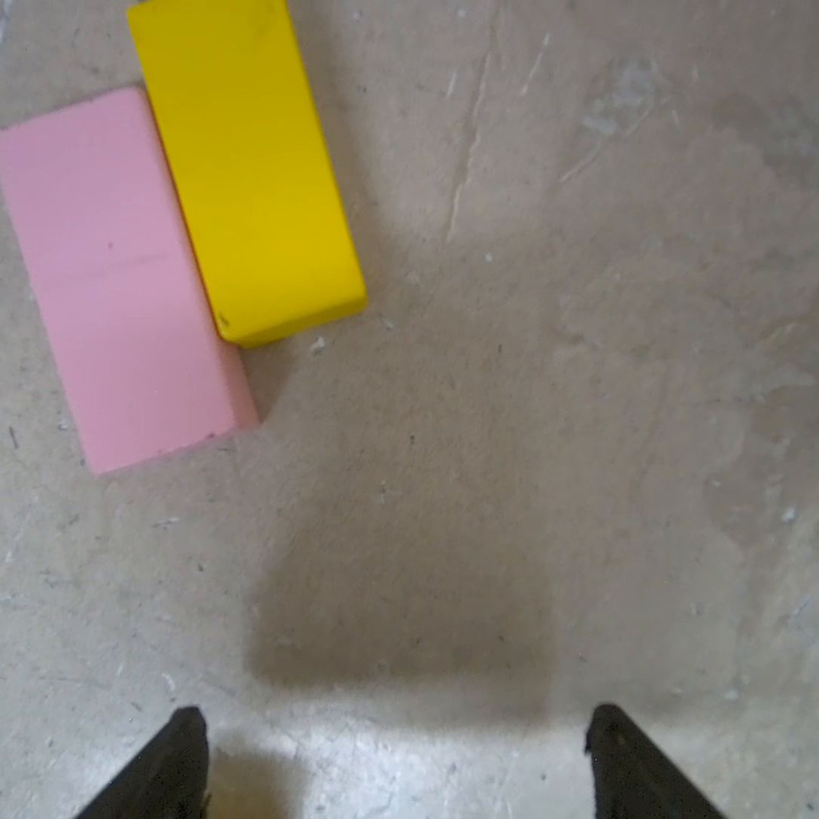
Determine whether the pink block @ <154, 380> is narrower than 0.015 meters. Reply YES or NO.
NO
